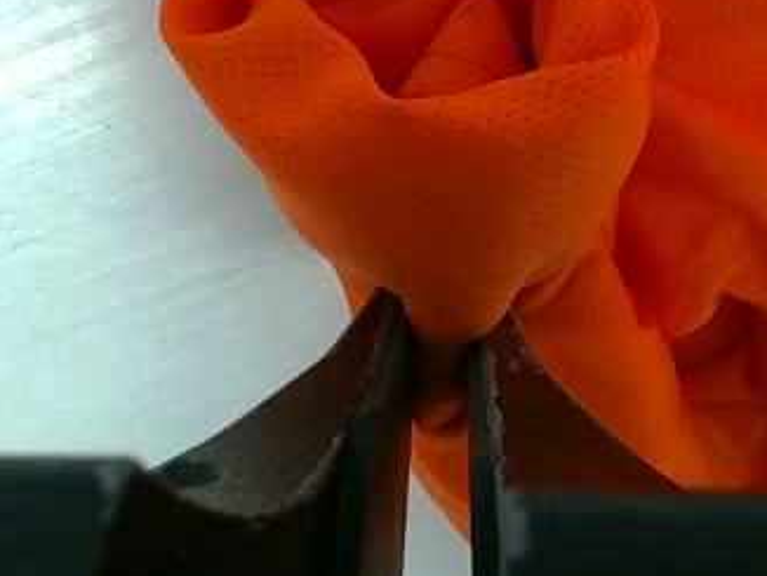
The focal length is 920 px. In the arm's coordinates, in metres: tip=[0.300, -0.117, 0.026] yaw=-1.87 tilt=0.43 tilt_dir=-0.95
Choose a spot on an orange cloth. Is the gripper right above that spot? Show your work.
Orange cloth: at (751, 15)
Going straight down, the gripper lands at: (428, 259)
Error right in the picture ~ 0.054 m
Error up in the picture ~ 0.041 m
Picture right, in the arm's axes = (cos(yaw), sin(yaw)) = (cos(-1.87), sin(-1.87)) = (-0.295, -0.956)
Picture up, in the arm's axes = (-sin(yaw), cos(yaw)) = (0.956, -0.295)
Move = error right * picture right + error up * picture up = 0.054 * (-0.295, -0.956) + 0.041 * (0.956, -0.295) = (0.023, -0.064) m
Target = tip + move = (0.300, -0.117) + (0.023, -0.064) = (0.323, -0.181) m
Distance to move = sqrt(0.023**2 + (-0.064)**2) = 0.068 m
Lined up (within 0.02 m)? 0.068 >= 0.02, so no
